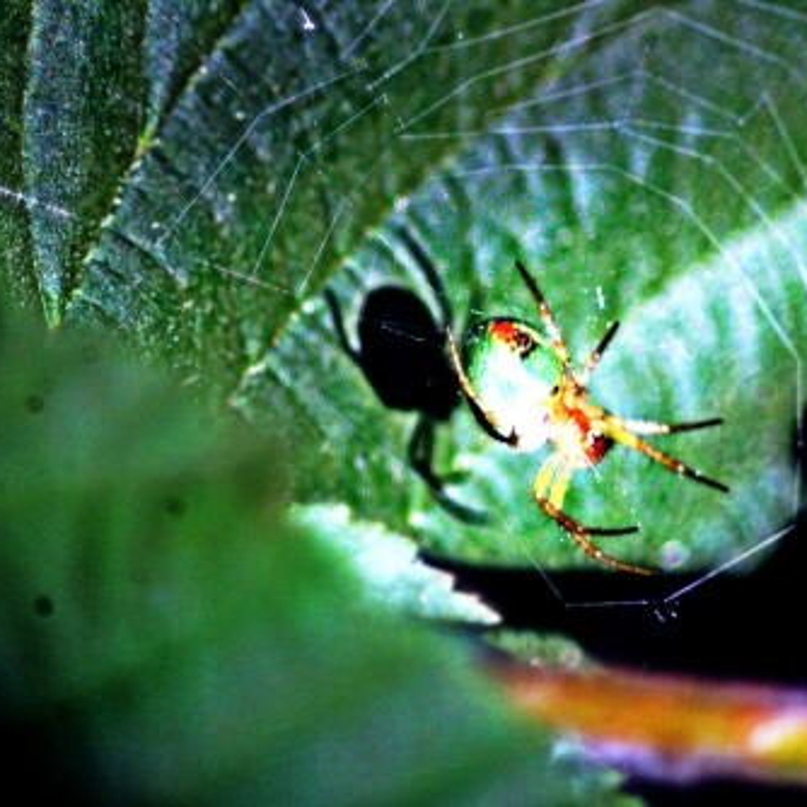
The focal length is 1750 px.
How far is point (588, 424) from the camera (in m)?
0.059
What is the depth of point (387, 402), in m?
0.050
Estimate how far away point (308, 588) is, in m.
0.027
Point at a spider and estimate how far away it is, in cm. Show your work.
Pixel: (554, 411)
Edges: (479, 322), (648, 573)
Span in the image = √((648 − 479)² + (573 − 322)²) = 303 px
True span ≈ 1.0 cm
Depth = focal length × true span ÷ span in the image = 1750 × 1.0 ÷ 303 = 5.8 cm
